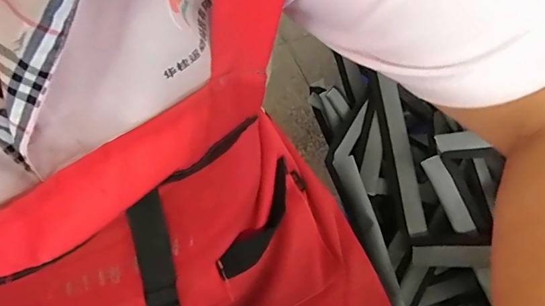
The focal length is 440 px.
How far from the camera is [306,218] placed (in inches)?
17.55

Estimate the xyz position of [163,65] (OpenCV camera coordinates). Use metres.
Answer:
(-0.052, -0.042, 0.210)

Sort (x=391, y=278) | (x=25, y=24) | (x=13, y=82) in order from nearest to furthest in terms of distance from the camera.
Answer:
(x=25, y=24)
(x=13, y=82)
(x=391, y=278)

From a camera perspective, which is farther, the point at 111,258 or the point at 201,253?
the point at 201,253

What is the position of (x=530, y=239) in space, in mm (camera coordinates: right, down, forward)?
(110, 37, 186)

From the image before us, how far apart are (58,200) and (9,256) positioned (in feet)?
0.135

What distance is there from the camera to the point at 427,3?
197 millimetres

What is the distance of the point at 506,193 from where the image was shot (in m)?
0.211

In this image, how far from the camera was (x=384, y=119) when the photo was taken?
589mm

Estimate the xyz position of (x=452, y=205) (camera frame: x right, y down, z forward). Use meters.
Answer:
(0.204, 0.060, 0.496)

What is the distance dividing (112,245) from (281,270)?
17.3 cm

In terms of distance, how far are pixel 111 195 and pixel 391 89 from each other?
462 millimetres

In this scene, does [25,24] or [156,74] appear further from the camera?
[156,74]

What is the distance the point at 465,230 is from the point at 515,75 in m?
0.347

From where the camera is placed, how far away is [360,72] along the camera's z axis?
66.3 cm

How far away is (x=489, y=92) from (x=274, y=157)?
0.260 m

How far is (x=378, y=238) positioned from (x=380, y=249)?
12 mm

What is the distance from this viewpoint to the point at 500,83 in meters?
0.192

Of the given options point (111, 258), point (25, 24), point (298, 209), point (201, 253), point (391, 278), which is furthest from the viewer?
point (391, 278)

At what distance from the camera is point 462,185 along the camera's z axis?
49.5 centimetres

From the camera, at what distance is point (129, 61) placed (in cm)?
21.3

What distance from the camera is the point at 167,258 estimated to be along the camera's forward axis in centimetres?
32.1

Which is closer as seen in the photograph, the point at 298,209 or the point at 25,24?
the point at 25,24
